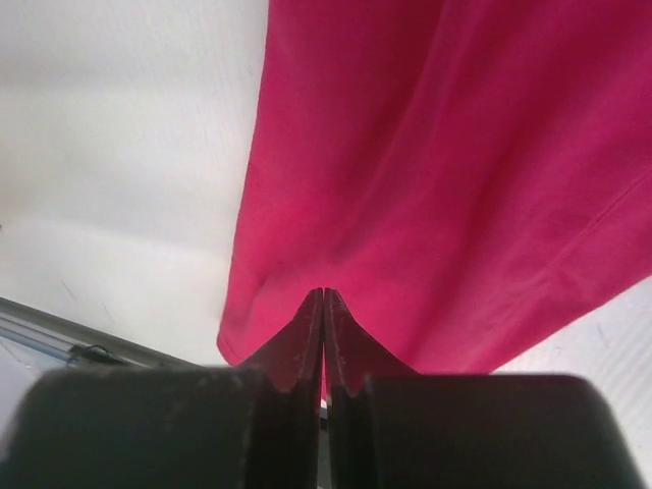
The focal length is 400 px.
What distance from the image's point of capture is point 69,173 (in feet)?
0.807

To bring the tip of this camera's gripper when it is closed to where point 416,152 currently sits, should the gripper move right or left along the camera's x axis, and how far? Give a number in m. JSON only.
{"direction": "right", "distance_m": 0.032}

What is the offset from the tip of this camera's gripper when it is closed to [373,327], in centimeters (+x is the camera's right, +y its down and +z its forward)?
(2.5, 2.2, 5.5)

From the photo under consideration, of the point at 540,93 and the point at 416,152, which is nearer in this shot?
the point at 540,93

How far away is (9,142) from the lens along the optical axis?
0.821 ft

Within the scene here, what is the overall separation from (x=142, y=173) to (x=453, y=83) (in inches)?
6.77

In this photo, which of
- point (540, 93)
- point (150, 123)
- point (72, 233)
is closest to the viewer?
point (540, 93)

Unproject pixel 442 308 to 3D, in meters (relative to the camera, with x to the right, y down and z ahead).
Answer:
(0.051, 0.025, 0.174)

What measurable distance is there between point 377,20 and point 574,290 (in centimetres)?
12.2

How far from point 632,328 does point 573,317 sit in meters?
0.024

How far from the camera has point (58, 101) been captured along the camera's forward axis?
0.208 meters

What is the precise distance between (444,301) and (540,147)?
0.252 feet

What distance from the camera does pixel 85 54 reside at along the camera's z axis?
0.181 metres

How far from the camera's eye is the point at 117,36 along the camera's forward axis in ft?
0.550

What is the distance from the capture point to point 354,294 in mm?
195

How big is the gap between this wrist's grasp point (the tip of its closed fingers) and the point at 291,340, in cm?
5.6

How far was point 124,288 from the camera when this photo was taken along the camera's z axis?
0.318m

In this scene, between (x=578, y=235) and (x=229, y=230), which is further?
(x=229, y=230)

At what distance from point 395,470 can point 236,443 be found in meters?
0.012

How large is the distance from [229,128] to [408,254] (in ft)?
0.314

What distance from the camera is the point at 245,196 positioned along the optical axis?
18.8 centimetres

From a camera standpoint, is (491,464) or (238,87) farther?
(238,87)

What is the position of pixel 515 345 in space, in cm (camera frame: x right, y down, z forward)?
(8.6, 4.4, 18.0)

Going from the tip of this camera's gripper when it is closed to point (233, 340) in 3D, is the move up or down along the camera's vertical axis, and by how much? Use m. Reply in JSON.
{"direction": "down", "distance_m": 0.042}

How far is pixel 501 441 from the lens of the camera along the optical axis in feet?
0.098

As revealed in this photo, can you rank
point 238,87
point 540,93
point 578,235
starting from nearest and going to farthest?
point 540,93
point 578,235
point 238,87

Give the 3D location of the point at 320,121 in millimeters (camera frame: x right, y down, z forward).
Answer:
(-3, -48, 147)
